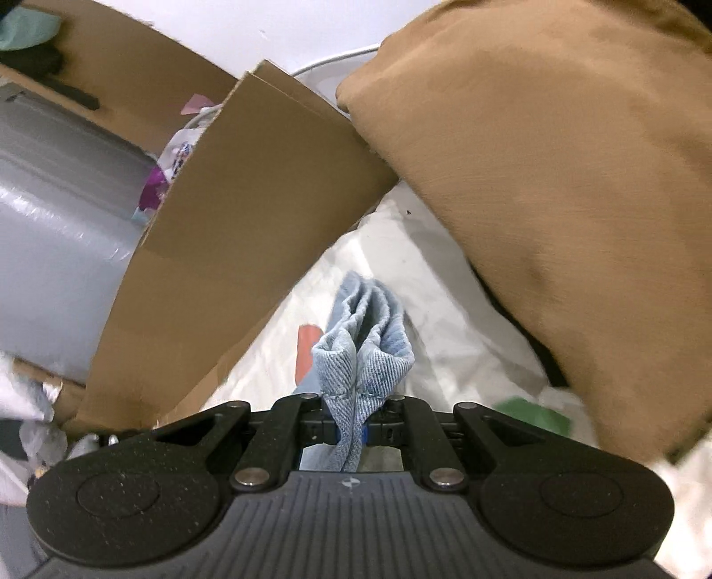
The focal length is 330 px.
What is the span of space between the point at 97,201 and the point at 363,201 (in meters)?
0.450

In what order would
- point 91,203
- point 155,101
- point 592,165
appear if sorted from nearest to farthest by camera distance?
point 592,165, point 91,203, point 155,101

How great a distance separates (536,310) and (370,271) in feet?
0.716

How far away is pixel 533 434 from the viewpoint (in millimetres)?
71

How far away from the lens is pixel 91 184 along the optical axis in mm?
421

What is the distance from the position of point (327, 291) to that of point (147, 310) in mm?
281

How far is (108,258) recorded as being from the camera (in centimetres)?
41.6

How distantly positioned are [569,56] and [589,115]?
0.047 meters

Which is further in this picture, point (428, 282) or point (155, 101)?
point (155, 101)

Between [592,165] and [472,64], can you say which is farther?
[472,64]

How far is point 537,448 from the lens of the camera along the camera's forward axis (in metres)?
0.064

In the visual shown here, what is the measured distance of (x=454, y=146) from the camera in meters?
0.146

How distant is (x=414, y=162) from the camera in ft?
0.524

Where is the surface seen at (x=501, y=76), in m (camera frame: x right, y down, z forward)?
(0.076, -0.120, 0.132)

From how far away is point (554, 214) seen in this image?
119 millimetres

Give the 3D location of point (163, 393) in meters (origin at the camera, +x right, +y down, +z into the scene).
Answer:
(-0.419, 0.190, 0.624)

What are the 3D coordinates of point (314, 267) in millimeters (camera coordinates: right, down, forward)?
(-51, -47, 411)

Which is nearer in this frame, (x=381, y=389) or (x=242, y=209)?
(x=381, y=389)

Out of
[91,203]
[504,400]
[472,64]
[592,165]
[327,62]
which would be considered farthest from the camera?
[91,203]

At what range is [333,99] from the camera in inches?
11.09

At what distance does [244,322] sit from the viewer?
1.603ft

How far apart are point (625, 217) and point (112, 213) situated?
61.9 cm

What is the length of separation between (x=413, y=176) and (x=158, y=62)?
60.5cm
